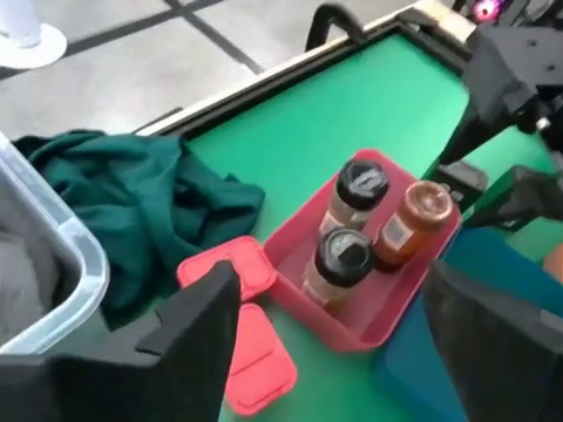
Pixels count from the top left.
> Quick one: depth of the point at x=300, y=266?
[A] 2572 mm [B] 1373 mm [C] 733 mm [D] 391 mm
[D] 391 mm
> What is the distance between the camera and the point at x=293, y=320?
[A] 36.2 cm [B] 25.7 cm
[A] 36.2 cm
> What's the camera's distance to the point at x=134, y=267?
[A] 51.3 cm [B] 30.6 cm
[B] 30.6 cm
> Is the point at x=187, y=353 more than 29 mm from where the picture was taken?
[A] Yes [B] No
[A] Yes
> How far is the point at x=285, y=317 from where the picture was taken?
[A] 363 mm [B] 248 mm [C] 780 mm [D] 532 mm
[A] 363 mm
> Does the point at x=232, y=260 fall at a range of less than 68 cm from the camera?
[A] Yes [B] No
[A] Yes
